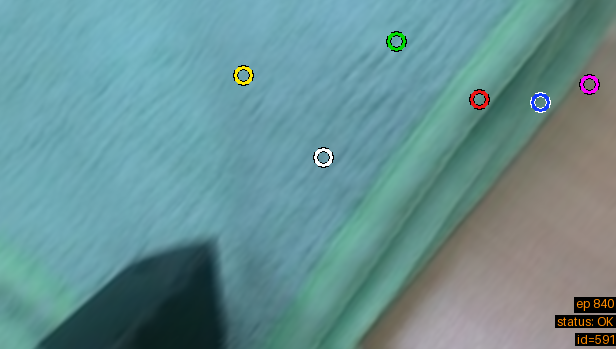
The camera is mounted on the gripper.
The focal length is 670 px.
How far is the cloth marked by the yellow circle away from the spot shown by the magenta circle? 6.6 cm
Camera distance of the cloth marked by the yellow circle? 10.4 cm
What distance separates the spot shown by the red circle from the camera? 8.9 cm
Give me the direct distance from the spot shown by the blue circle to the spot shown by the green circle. 3.4 cm
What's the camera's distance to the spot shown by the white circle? 9.4 cm
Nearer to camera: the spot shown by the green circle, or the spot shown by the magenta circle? The spot shown by the green circle
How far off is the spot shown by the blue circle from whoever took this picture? 11.3 cm
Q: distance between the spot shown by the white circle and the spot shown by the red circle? 2.3 cm
